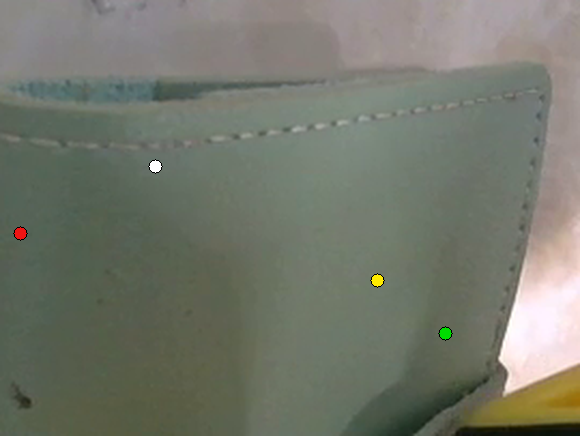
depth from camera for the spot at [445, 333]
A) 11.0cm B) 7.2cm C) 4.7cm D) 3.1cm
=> A) 11.0cm
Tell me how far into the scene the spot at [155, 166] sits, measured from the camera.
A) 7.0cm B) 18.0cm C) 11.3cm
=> A) 7.0cm
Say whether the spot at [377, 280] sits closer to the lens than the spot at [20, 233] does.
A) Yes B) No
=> B) No
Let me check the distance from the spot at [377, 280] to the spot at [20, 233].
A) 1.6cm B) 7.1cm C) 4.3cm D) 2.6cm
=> C) 4.3cm
